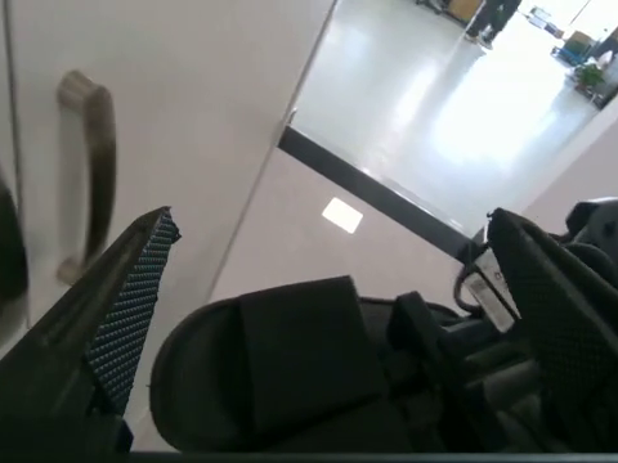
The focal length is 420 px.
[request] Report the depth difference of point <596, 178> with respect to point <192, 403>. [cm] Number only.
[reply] 107.9
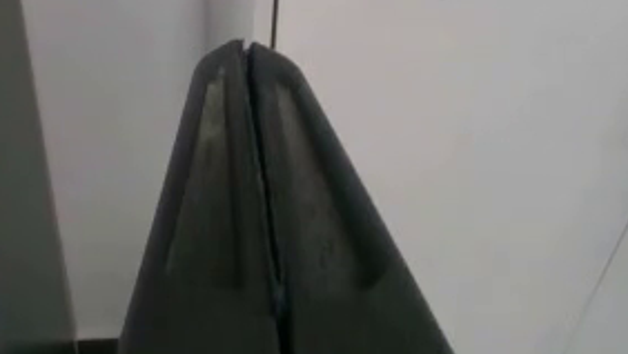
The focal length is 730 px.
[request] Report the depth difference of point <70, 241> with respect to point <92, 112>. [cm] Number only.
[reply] 11.9
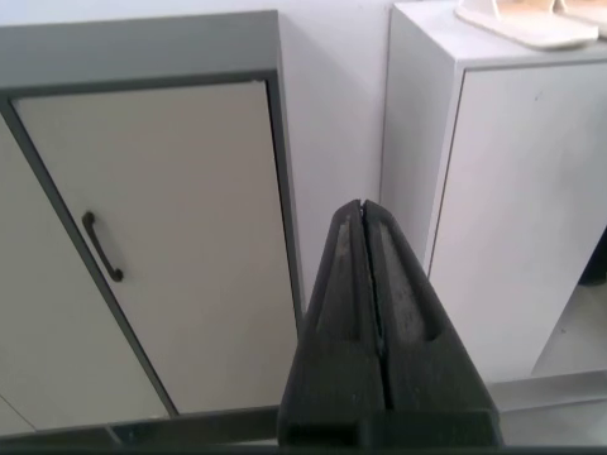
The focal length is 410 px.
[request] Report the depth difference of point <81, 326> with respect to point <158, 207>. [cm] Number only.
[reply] 10.9
